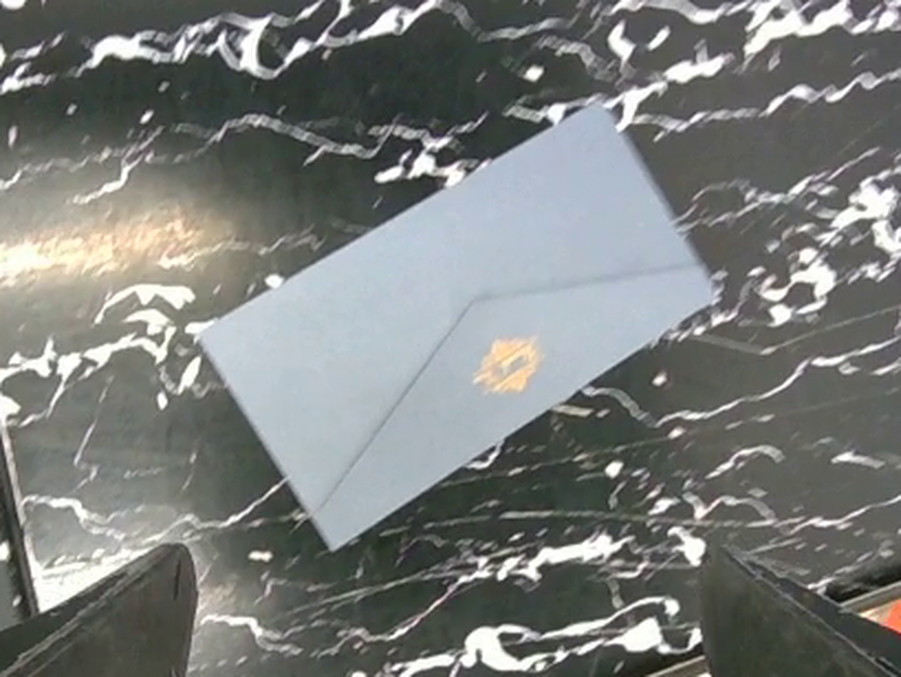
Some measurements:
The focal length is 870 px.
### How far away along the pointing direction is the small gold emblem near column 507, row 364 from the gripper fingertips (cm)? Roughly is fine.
Close to 20cm.

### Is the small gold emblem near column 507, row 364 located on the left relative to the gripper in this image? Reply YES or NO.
NO

